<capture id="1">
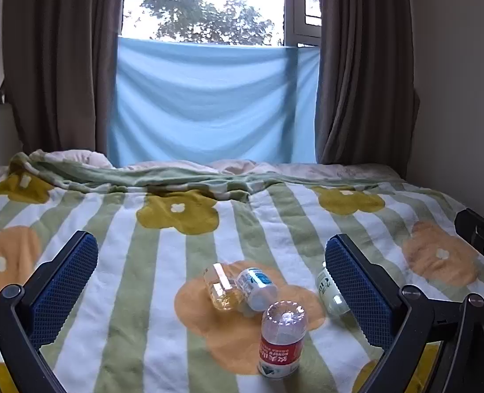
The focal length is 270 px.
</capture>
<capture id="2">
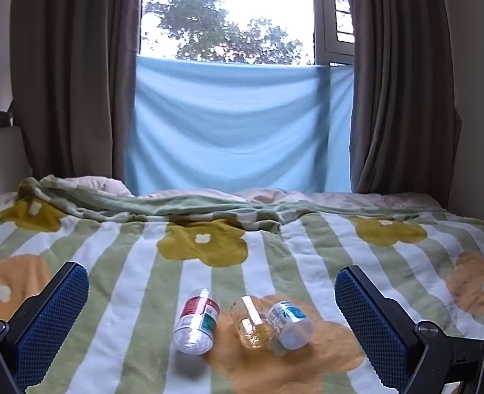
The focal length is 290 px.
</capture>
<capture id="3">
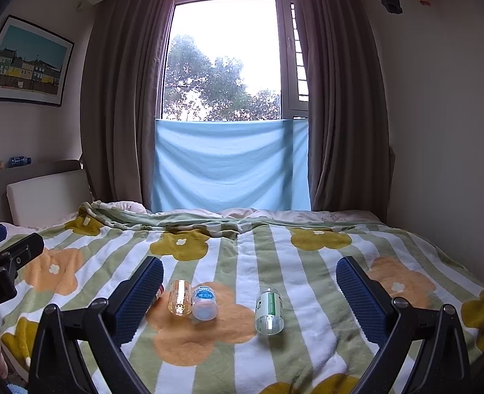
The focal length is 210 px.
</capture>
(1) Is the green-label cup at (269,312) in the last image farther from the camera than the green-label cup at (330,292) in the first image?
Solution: no
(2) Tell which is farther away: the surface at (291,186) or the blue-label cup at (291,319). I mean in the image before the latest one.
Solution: surface at (291,186)
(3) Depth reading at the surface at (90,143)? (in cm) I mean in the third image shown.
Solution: 103
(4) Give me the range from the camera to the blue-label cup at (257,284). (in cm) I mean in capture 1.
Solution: 46
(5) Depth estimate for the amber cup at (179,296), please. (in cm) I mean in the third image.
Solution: 41
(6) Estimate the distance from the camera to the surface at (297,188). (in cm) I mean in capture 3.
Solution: 129
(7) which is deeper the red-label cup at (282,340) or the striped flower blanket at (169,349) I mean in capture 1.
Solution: striped flower blanket
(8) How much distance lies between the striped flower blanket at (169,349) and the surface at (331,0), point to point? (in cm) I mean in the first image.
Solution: 140
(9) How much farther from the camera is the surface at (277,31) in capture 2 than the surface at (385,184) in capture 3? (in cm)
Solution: 17
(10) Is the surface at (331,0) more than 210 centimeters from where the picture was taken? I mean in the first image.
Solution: no
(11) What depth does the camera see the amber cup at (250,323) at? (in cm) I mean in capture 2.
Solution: 43
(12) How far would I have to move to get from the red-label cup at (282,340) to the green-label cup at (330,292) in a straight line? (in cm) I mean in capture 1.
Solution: 20
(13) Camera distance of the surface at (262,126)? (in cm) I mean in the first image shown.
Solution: 128
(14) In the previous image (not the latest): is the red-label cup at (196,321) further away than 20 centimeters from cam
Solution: yes
